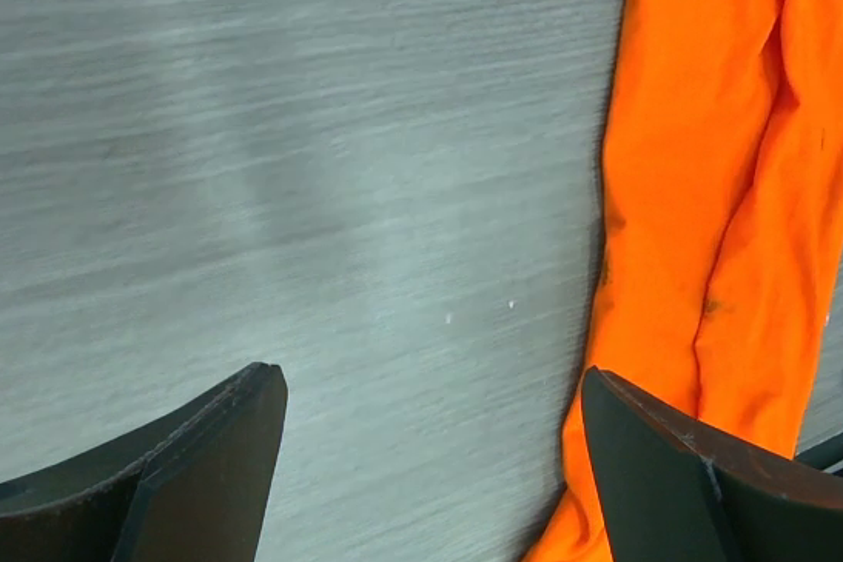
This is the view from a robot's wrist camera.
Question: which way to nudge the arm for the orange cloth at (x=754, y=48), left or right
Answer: I'm going with right.

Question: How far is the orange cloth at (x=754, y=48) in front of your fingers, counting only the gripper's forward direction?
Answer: Looks like 0.219 metres.

